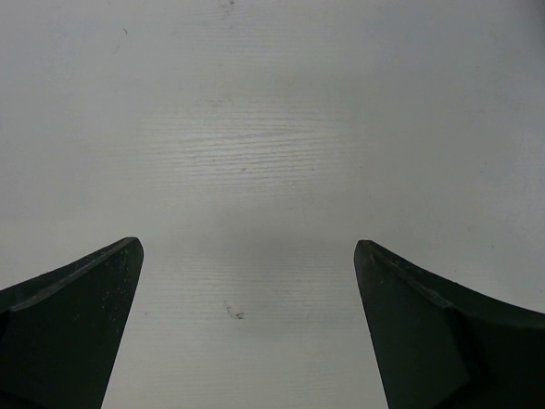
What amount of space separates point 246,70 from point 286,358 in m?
0.256

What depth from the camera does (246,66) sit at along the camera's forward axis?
0.310 m

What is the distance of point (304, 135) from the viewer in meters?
0.314

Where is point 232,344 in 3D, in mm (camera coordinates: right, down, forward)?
(-36, 125, 322)

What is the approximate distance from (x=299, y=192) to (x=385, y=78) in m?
0.122

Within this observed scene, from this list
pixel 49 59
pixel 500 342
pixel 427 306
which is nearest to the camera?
pixel 500 342

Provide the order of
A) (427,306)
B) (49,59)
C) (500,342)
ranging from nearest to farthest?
(500,342) → (427,306) → (49,59)

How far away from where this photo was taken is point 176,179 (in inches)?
12.34

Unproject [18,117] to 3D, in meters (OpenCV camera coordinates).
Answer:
(-0.224, -0.077, 0.308)

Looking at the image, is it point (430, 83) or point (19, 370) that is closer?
point (19, 370)

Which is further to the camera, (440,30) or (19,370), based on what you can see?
(440,30)

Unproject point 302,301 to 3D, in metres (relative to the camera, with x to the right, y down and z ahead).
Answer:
(0.027, 0.086, 0.321)

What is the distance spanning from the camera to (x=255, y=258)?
31.8cm

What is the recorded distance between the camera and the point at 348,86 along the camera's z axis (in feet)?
1.027

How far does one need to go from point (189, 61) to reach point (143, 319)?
0.756 feet

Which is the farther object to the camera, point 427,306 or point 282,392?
point 282,392

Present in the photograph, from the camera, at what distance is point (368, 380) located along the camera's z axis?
1.069ft

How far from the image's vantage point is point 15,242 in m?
0.313

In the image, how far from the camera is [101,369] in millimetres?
111

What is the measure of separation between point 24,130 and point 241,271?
22.8 cm

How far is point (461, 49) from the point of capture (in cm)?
31.4

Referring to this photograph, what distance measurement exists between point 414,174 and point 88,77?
0.971 ft

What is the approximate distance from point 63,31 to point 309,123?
228 mm
